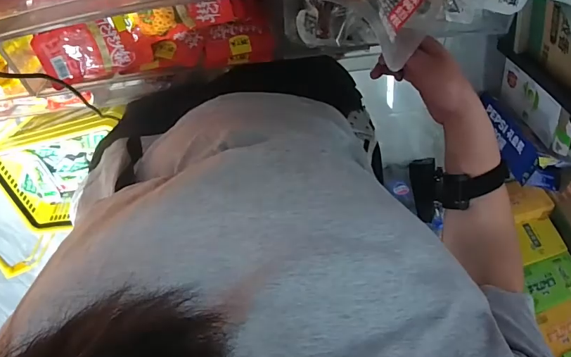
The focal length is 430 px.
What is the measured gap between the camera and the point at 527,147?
4.229ft

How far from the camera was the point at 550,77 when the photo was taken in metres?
1.178

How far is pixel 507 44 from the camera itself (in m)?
1.347

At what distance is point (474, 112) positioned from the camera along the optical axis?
40.9 cm

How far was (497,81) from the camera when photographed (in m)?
1.475

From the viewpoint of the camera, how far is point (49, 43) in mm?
401

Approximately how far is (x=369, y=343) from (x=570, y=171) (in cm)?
147.6

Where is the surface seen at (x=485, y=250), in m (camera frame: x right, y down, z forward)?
(0.213, 0.079, 0.415)

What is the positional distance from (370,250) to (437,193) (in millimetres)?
260

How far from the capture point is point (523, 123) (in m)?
1.366

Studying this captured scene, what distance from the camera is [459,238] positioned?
1.413 ft

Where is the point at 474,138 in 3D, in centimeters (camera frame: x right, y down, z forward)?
(19.6, -3.3, 41.3)

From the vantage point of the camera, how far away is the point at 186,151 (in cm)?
38.5

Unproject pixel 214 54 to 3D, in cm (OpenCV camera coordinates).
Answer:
(-7.7, -13.6, 46.0)

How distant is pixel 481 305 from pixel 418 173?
0.253m
